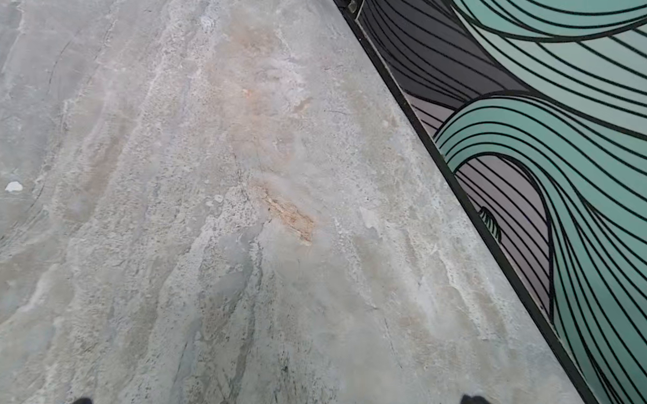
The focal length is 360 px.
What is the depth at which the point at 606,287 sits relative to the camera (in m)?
0.31

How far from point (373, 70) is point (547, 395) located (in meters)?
0.29

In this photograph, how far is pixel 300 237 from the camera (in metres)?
0.25

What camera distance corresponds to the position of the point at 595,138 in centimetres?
30.1

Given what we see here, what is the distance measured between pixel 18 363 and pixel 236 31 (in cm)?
30.3

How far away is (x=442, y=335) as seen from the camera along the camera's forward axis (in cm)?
24.3

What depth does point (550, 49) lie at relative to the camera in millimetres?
319

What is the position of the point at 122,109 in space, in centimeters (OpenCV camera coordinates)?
(-14.9, -6.4, 25.2)

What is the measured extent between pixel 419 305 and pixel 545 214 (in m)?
0.16

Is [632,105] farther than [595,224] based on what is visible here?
No

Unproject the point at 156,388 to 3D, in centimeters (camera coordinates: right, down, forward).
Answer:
(-8.4, 8.8, 17.0)

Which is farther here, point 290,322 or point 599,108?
point 599,108

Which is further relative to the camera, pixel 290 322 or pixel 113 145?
pixel 113 145

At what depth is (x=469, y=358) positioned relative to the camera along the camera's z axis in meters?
0.24

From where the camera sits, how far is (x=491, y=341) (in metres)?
0.25

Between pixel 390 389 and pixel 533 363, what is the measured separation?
0.11 metres

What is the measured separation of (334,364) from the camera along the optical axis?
0.683 feet

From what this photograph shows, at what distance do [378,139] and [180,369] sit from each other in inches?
9.12

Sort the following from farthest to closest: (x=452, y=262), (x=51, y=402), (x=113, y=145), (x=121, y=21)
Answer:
(x=121, y=21) > (x=452, y=262) > (x=113, y=145) > (x=51, y=402)

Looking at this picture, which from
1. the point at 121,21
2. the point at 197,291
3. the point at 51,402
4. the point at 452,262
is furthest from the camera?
the point at 121,21

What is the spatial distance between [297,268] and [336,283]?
27mm

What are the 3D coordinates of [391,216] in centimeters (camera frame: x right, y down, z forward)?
(4.9, 1.1, 28.3)

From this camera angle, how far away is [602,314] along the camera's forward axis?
310mm
